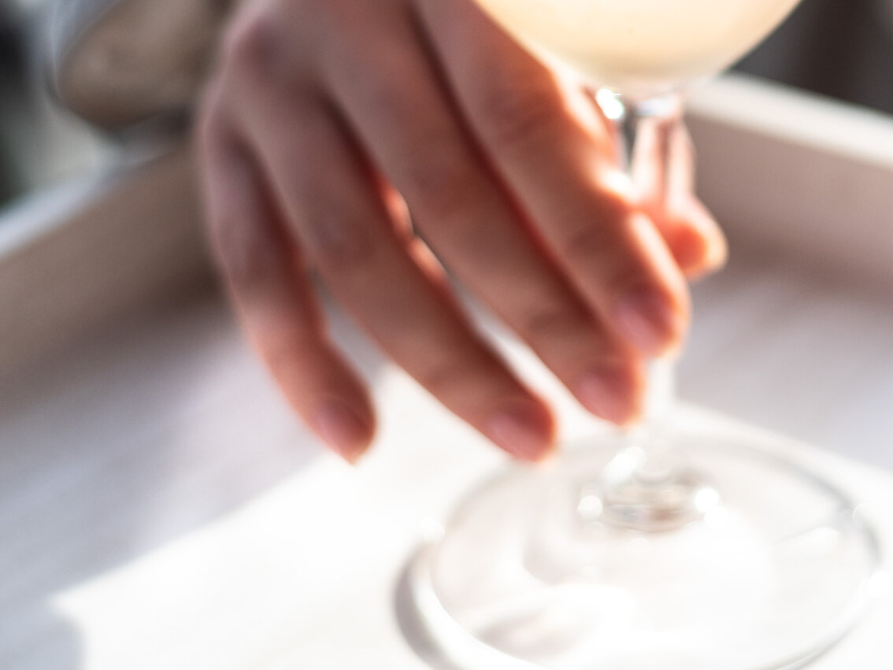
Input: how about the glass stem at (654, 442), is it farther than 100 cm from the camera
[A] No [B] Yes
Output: [A]
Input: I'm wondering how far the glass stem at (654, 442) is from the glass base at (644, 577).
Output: 2.4 cm.
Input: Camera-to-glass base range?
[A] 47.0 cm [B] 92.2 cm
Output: [A]
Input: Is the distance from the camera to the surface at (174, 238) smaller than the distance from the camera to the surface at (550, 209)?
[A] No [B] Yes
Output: [A]
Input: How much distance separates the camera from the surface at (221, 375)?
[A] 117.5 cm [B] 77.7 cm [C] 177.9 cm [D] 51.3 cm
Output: [D]
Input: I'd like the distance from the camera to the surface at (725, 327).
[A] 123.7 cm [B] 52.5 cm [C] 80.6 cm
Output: [B]
